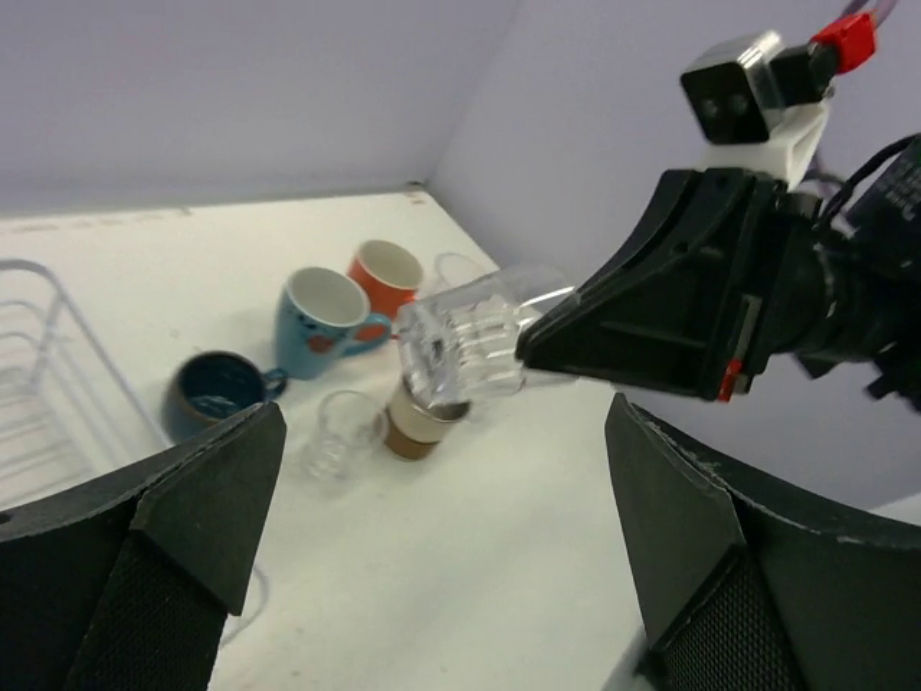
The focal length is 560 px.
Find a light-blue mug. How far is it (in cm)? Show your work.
Pixel: (327, 330)
Opposite edges: (275, 339), (366, 294)
Size in the image = sqrt((366 - 275)^2 + (339 - 294)^2) = 102 px
True size: about 9.9 cm
Depth = focal length * true size / size in the image = 560 * 9.9 / 102 = 54.4 cm
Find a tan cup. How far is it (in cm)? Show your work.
Pixel: (420, 428)
Opposite edges: (387, 413), (446, 434)
Size in the image = sqrt((446 - 387)^2 + (434 - 413)^2) = 63 px
True size: about 6.3 cm
Depth = focal length * true size / size in the image = 560 * 6.3 / 63 = 56.0 cm
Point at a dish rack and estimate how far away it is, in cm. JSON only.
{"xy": [75, 423], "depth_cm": 45.1}
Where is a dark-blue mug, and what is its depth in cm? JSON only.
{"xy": [216, 385], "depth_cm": 49.5}
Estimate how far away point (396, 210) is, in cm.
90.9
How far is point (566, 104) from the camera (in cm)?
86.5
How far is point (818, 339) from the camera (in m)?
0.266
